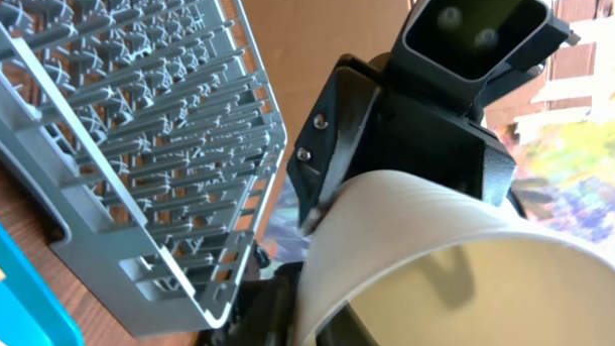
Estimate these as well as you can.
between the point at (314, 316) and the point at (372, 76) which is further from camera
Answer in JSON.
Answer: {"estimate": "point at (372, 76)"}
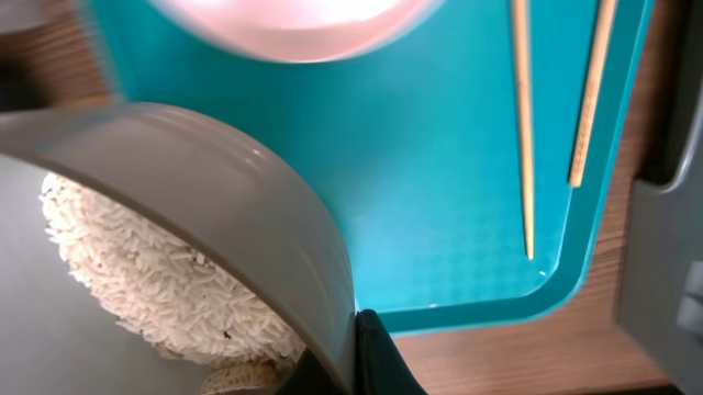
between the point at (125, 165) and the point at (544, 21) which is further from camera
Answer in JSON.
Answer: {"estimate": "point at (544, 21)"}
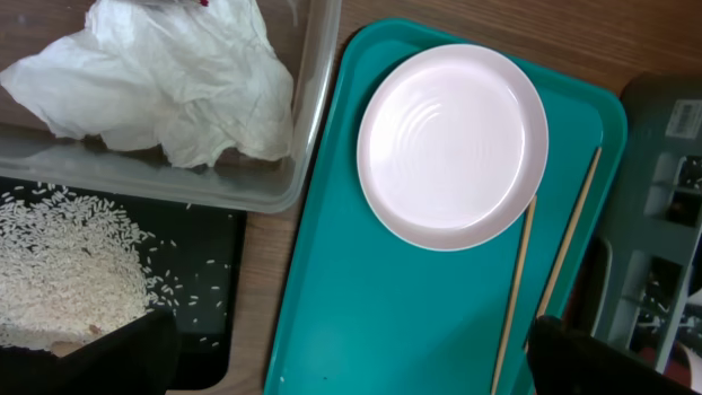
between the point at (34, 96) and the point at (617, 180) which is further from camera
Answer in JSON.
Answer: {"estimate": "point at (617, 180)"}
